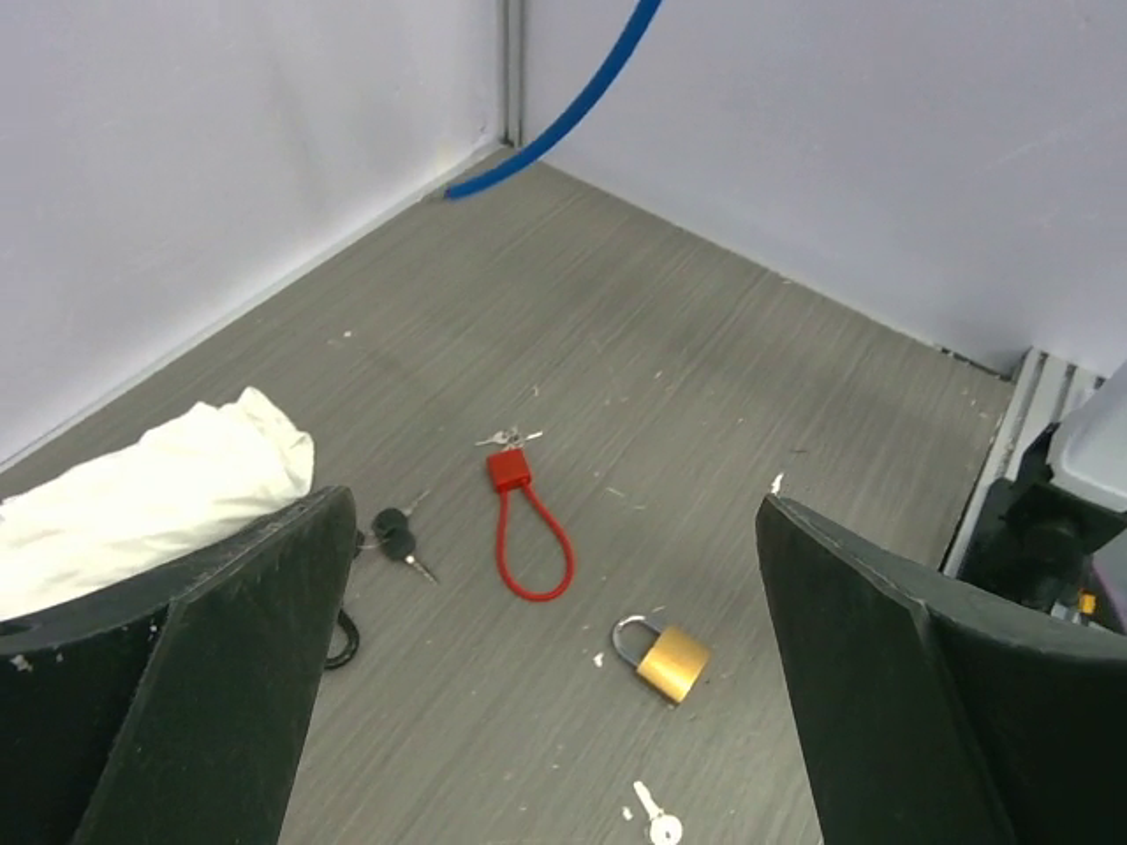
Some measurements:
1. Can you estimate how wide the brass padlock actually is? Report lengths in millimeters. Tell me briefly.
Roughly 44 mm.
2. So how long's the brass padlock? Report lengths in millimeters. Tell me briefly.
Roughly 74 mm at its longest.
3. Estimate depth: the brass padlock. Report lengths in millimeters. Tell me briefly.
Around 512 mm.
